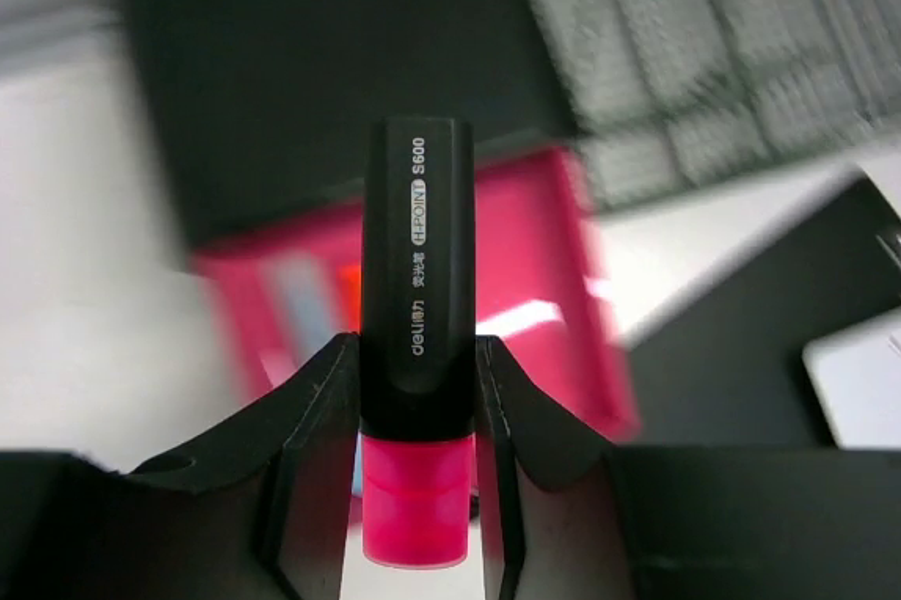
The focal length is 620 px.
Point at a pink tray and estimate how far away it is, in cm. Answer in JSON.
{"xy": [542, 288], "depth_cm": 31.2}
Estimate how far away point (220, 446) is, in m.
0.079
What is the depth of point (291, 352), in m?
0.281
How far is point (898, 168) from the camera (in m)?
0.495
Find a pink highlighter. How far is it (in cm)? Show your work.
Position in the image: (416, 330)
Edge pixels: (417, 118), (417, 567)
Apparent size = 567 − 118 = 449 px
Real size ≈ 10.0 cm
Distance from the camera = focal length × real size ÷ apparent size = 620 × 10.0 ÷ 449 = 13.8 cm
